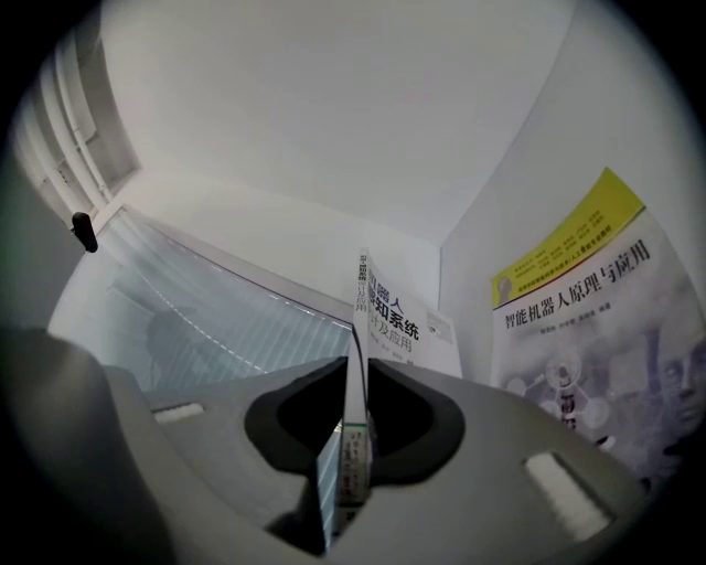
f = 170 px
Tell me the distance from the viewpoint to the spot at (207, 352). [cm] Maybe 32 centimetres.
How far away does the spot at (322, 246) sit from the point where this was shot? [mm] Around 456 millimetres.
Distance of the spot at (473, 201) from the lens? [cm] I'd say 29 centimetres.
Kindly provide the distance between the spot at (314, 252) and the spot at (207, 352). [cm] Best guess: 39 centimetres.
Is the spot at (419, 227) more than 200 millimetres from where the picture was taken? yep
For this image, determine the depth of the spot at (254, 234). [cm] It's about 46 centimetres away.
